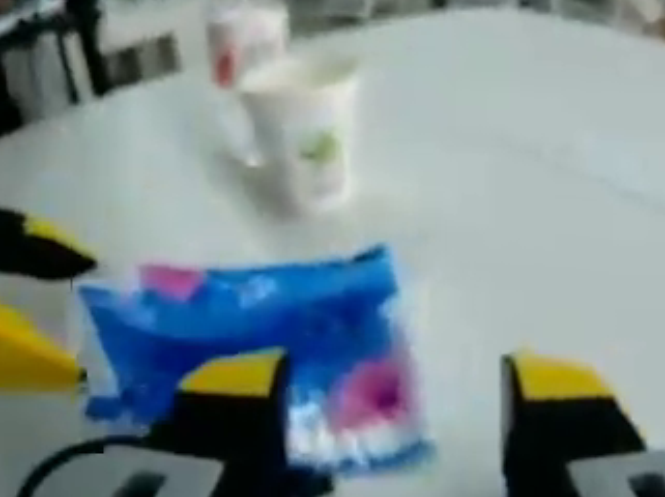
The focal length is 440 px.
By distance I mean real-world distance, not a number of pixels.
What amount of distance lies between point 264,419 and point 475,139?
28.8 centimetres

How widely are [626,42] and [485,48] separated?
0.952ft

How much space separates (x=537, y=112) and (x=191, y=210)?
30.3 centimetres

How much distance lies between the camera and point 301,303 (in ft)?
0.491

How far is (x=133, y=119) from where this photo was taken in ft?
1.443

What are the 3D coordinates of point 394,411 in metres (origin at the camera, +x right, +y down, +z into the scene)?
(0.020, 0.059, 0.149)

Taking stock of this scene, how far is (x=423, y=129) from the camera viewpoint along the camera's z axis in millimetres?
345

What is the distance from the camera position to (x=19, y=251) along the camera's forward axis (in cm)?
16.7

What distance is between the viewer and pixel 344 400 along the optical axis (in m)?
0.155

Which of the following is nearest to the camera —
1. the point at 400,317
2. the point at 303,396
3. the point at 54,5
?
the point at 303,396

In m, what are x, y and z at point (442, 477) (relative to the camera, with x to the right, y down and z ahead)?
(0.034, 0.079, 0.132)

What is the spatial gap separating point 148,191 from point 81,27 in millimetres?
496

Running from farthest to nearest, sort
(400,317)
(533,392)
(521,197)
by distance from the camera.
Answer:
(521,197), (400,317), (533,392)

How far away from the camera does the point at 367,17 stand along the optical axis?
2.597 metres

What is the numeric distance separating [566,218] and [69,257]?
0.862 feet

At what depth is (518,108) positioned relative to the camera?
1.191 ft

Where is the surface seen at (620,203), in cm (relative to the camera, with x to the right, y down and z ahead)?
(17.7, -2.1, 23.1)

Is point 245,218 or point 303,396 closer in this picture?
point 303,396

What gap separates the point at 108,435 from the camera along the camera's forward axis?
5.68 inches

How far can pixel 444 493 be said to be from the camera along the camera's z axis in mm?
127

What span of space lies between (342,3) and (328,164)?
9.553 ft

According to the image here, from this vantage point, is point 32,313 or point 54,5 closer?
point 32,313

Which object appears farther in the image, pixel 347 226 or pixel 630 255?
pixel 347 226
